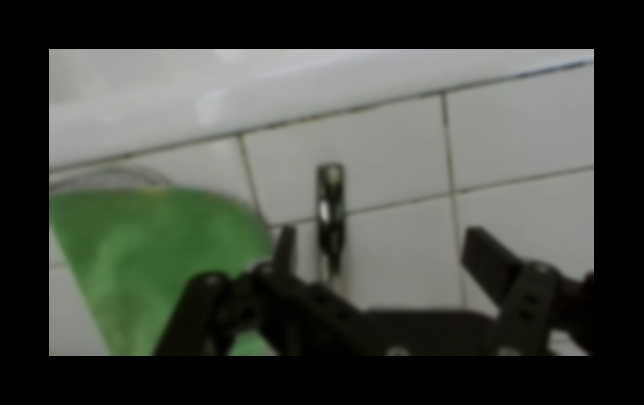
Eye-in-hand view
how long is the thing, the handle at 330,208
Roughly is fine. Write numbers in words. Seven centimetres
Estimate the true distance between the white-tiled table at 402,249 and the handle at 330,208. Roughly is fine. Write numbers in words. Five centimetres
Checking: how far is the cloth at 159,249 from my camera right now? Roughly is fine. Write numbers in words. Seventeen centimetres
